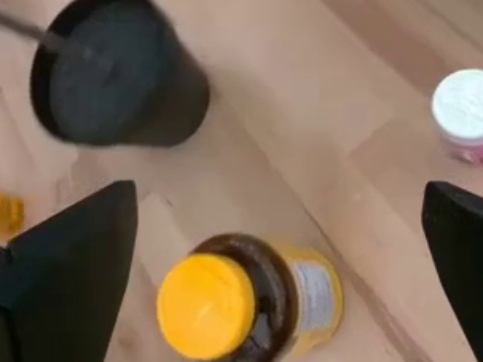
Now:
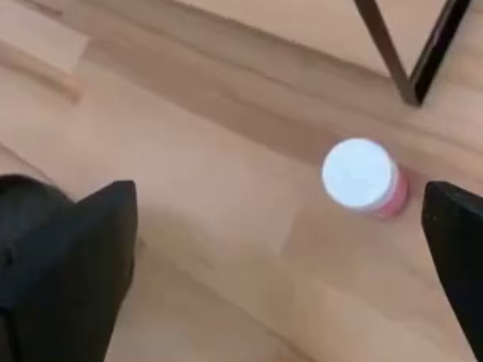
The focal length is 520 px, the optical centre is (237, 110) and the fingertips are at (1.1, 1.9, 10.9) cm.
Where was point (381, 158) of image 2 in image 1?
out of view
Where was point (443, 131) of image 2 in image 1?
out of view
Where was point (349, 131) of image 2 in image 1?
[466, 64]
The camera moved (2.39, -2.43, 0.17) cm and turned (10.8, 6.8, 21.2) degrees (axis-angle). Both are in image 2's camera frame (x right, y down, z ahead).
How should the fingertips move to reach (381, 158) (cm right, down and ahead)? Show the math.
In image 1: out of view, so can't triangulate
Depth ≈ 27.7 cm
Right of the camera = (x - centre x) * depth / focal length = (381 - 237) * 27.7 / 520 = 7.7 cm
Down from the camera = (y - centre y) * depth / focal length = (158 - 110) * 27.7 / 520 = 2.6 cm
From the fingertips = (right, down, depth) - fingertips = (7.7, 2.6, 27.7) - (1.1, 1.9, 10.9) = (6.6, 0.7, 16.8) cm
If I closed now, would that point be between the fingertips? no
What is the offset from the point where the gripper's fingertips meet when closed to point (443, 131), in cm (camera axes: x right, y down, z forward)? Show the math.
In image 1: out of view, so can't triangulate
Depth ≈ 34.2 cm
Right of the camera = (x - centre x) * depth / focal length = (443 - 237) * 34.2 / 520 = 13.5 cm
Down from the camera = (y - centre y) * depth / focal length = (131 - 110) * 34.2 / 520 = 1.4 cm
From the fingertips = (right, down, depth) - fingertips = (13.5, 1.4, 34.2) - (1.1, 1.9, 10.9) = (12.4, -0.5, 23.3) cm
If I closed now, would that point be between the fingertips? no
